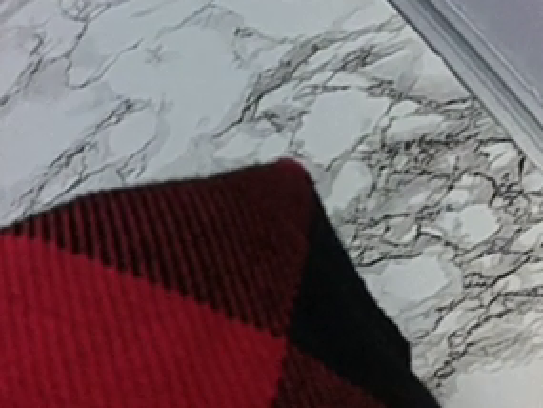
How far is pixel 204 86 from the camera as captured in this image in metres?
0.40

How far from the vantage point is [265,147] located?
1.225 feet

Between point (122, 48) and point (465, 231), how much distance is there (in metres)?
0.25

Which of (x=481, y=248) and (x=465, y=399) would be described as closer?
(x=465, y=399)

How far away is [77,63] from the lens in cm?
42.7

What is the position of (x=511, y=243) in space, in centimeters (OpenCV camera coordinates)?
(12.3, 2.2, 32.4)

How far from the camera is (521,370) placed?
0.29 m

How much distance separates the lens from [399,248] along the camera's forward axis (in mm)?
333

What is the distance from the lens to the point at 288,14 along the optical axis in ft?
1.37

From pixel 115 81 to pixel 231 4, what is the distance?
0.09 m

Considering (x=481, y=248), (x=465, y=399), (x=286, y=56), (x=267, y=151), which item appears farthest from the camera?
(x=286, y=56)

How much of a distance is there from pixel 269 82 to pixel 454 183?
0.419 ft

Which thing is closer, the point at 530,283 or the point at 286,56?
the point at 530,283

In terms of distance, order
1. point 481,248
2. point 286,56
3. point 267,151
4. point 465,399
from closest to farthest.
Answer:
1. point 465,399
2. point 481,248
3. point 267,151
4. point 286,56

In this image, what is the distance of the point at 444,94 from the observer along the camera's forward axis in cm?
37.1

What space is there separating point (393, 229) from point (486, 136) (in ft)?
0.26

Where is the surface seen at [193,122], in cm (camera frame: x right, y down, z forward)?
(-4.7, -4.8, 38.9)

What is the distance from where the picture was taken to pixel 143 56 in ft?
1.38

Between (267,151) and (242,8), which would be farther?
(242,8)

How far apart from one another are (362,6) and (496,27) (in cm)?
9.4

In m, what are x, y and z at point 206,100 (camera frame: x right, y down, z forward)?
(-0.040, -0.063, 0.395)

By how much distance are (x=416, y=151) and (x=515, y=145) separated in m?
0.06

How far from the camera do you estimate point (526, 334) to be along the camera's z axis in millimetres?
302
